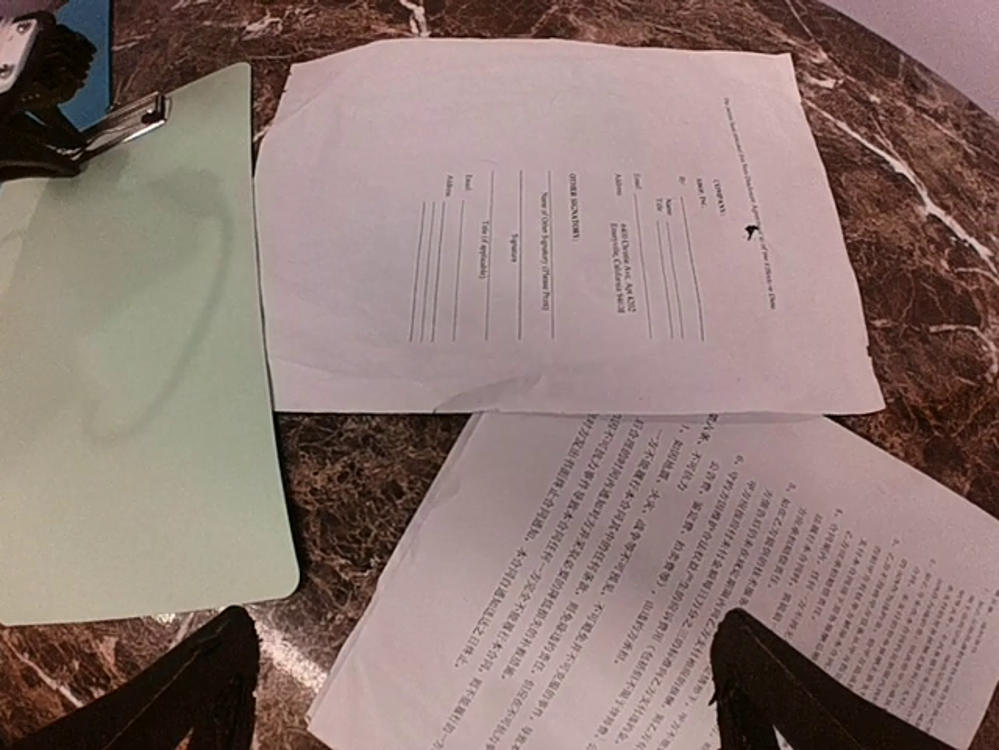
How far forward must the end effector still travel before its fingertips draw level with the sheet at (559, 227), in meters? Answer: 0.170 m
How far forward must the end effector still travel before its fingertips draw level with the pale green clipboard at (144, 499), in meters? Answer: 0.099 m
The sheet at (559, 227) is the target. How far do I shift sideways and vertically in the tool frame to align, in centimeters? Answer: right 3.1 cm, up 4.8 cm
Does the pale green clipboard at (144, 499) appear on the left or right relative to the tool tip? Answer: left
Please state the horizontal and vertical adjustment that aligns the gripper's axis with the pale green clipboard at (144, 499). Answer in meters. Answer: left 0.157 m, down 0.053 m
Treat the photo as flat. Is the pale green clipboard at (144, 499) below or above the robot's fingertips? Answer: above
